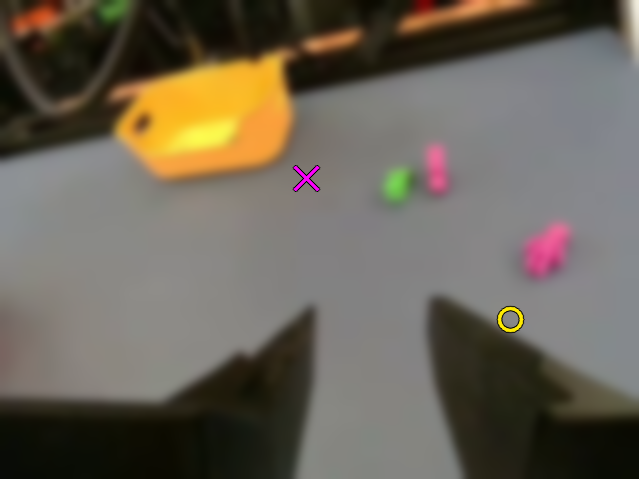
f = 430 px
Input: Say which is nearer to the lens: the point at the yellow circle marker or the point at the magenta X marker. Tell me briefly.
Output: The point at the yellow circle marker is closer to the camera.
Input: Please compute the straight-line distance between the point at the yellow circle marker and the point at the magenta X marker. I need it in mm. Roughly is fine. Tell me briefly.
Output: roughly 199 mm
